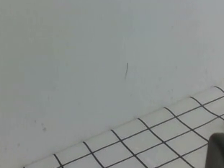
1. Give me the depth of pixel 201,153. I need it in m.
Around 0.650 m.
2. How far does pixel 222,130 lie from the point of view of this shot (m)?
Its depth is about 0.690 m.
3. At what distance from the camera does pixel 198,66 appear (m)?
Roughly 0.730 m.
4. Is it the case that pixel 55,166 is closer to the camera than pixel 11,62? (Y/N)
N
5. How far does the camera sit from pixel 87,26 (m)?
It's roughly 0.599 m from the lens.
